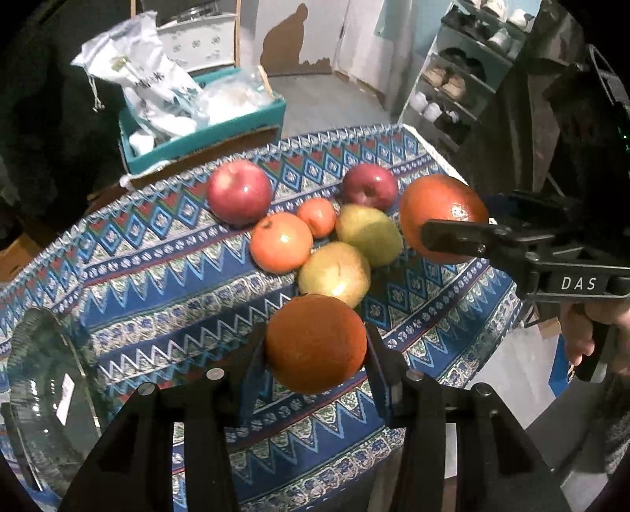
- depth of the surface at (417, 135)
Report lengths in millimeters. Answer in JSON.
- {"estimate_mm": 406}
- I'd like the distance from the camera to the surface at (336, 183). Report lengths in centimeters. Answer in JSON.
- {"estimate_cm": 33.6}
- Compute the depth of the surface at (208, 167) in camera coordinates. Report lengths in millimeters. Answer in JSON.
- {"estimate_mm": 276}
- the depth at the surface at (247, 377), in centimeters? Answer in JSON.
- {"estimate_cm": 7.8}
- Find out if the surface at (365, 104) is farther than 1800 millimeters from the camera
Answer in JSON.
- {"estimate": false}
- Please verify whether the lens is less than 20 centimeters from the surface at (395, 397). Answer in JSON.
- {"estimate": true}
